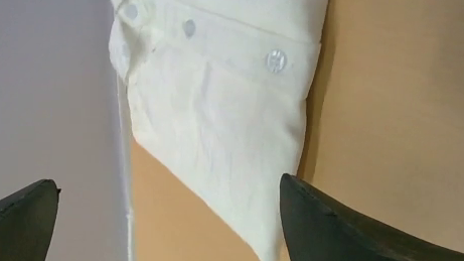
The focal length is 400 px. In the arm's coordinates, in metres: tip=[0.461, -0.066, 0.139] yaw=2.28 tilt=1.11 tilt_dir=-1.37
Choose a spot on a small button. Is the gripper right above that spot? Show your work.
Small button: pixel (276, 58)
Spot straight below the gripper: (358, 129)
Gap right in the picture: about -0.042 m
Gap up in the picture: about 0.029 m
Picture right, in the arm's axes = (cos(yaw), sin(yaw)) = (cos(2.28), sin(2.28)) = (-0.651, 0.759)
Picture up, in the arm's axes = (-sin(yaw), cos(yaw)) = (-0.759, -0.651)
Move = gap right * picture right + gap up * picture up = -0.042 * (-0.651, 0.759) + 0.029 * (-0.759, -0.651) = (0.005, -0.051) m
Goal = tip + move = (0.461, -0.066) + (0.005, -0.051) = (0.466, -0.117) m
Length of the move = sqrt(0.005^2 + (-0.051)^2) = 0.051 m
Lined up (within 0.02 m)? 0.051 >= 0.02, so no
